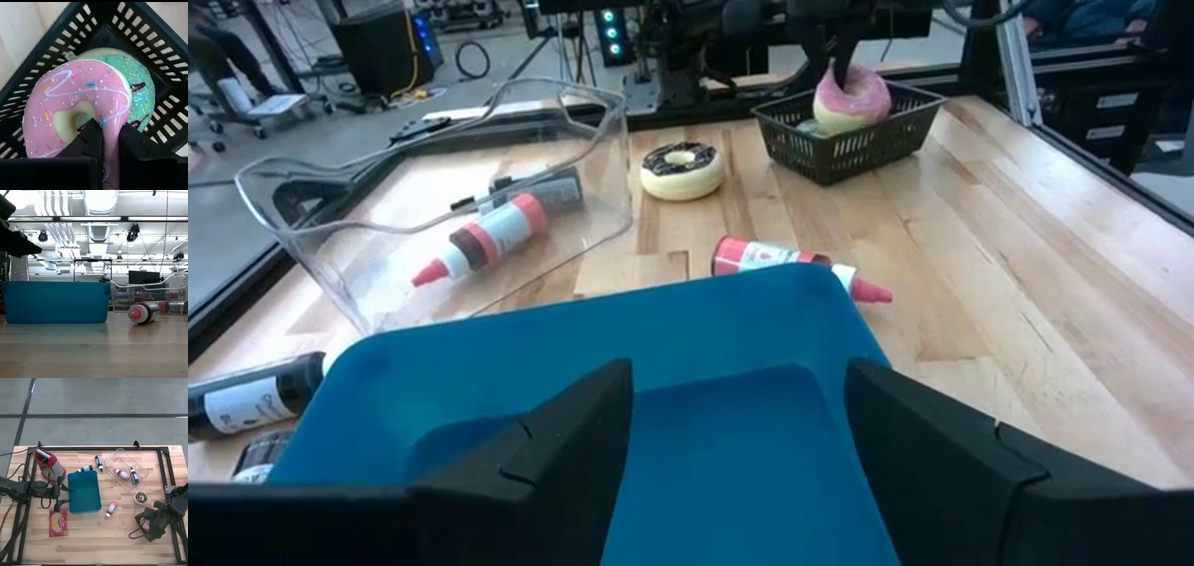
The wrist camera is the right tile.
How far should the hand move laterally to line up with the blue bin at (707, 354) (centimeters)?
0.4 to the left

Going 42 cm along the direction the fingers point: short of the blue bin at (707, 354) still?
no

